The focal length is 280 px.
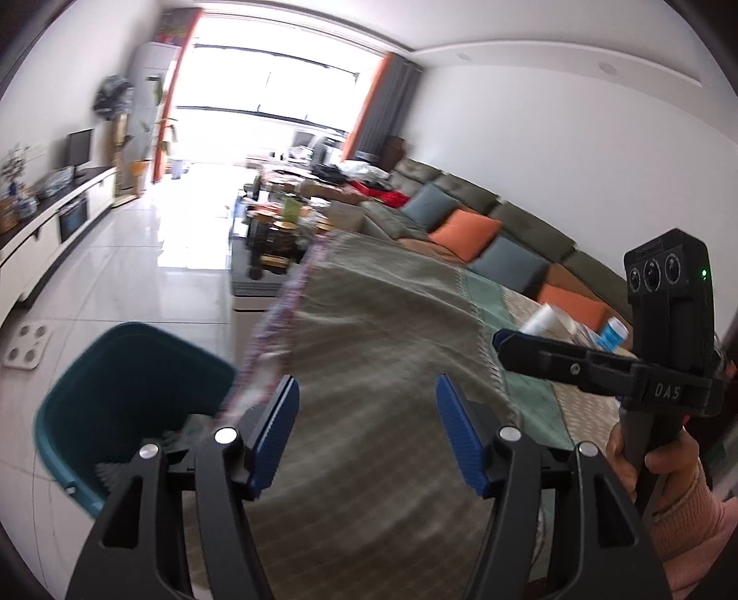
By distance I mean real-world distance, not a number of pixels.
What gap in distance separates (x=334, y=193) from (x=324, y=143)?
2.334 metres

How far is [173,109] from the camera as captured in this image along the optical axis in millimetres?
2091

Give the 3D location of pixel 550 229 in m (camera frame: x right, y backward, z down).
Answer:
(1.210, -1.584, -0.522)

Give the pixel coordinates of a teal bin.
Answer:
(92, 416)

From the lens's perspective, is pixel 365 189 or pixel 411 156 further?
pixel 411 156

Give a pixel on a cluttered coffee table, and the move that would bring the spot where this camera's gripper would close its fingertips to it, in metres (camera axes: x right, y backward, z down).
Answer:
[272,240], offset (-0.370, -0.882, -0.286)

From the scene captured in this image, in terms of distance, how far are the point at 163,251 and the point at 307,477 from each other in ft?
6.415

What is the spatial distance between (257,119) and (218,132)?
2.144 ft

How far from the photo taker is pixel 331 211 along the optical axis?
112.4cm

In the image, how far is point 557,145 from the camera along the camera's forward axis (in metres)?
1.587

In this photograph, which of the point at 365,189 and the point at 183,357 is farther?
the point at 365,189

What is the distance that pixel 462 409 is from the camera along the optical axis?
0.090 m

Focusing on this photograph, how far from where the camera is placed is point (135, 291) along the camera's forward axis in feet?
3.648

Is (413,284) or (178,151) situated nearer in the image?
(413,284)

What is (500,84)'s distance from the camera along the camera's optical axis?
6.444 ft

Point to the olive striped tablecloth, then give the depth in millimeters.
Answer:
[369,333], 257 millimeters

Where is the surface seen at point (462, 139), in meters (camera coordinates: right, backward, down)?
(0.942, -2.453, -1.724)

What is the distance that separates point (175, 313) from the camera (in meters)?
1.124

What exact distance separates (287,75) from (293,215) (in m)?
4.118

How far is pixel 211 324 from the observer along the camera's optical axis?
3.851ft
